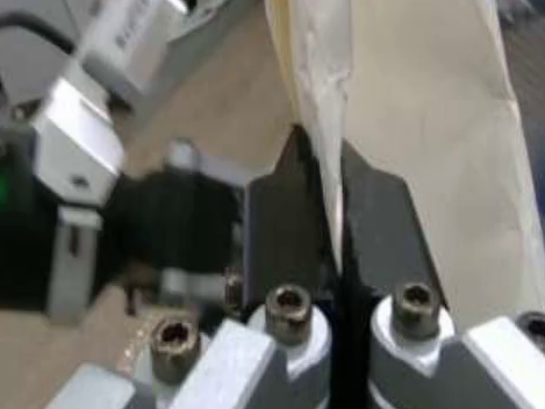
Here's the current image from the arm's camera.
How far apart are point (167, 203) and point (120, 242) in real space, point to point?
=> Approximately 22 mm
What's the depth to point (324, 101)?
=> Approximately 114 mm
depth of point (120, 242)
=> Approximately 204 mm
